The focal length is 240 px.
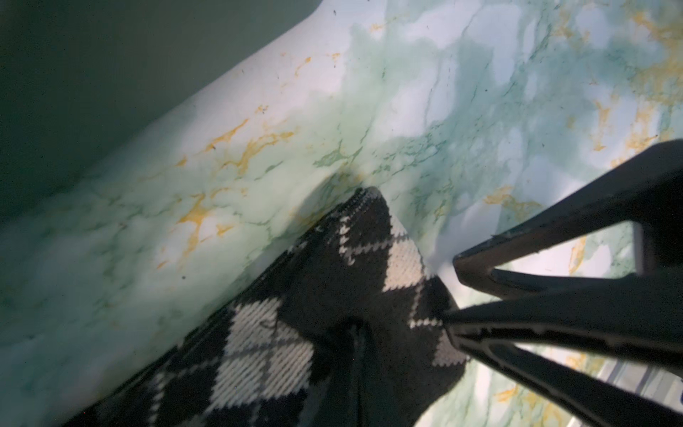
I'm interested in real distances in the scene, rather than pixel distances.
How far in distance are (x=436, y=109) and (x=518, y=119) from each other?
5.4cm

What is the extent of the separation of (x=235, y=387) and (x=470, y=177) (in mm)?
131

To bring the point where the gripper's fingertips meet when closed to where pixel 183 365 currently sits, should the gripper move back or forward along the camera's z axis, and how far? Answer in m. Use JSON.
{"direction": "back", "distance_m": 0.017}

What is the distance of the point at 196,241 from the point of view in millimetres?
88

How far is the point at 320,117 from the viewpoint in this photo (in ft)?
0.33

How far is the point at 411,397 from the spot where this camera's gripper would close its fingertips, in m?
0.03

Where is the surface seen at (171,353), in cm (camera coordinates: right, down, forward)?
(-6.2, 4.9, 8.1)

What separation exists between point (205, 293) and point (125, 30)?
9.0cm

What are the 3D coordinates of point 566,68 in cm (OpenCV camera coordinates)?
(12.9, -7.4, 14.6)

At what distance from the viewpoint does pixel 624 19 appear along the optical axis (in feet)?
0.54

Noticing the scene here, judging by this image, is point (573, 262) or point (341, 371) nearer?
point (341, 371)

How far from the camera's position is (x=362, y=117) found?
10.7cm

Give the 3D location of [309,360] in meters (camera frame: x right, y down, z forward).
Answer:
(-0.017, 0.057, 0.090)

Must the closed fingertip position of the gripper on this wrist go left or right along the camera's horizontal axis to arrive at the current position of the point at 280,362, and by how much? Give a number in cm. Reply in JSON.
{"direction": "left", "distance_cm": 2.7}

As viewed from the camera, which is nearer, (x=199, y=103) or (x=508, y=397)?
(x=199, y=103)

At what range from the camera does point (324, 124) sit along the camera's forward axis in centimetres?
10.2

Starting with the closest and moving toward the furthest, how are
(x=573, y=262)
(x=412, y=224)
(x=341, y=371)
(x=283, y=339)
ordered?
(x=341, y=371) → (x=283, y=339) → (x=412, y=224) → (x=573, y=262)

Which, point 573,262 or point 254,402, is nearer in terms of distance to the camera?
point 254,402

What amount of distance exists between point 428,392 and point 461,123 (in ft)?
0.38

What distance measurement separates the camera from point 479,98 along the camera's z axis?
0.414ft

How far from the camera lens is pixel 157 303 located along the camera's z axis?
0.278ft

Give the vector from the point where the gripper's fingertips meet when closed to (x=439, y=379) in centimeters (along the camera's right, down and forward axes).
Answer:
(3.6, 1.9, 0.5)

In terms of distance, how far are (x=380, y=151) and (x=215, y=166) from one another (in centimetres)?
6.8

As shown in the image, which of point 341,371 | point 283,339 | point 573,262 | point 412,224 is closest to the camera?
point 341,371

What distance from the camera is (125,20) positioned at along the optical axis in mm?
82

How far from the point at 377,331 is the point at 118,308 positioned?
9.1 centimetres

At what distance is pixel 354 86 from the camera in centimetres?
10.6
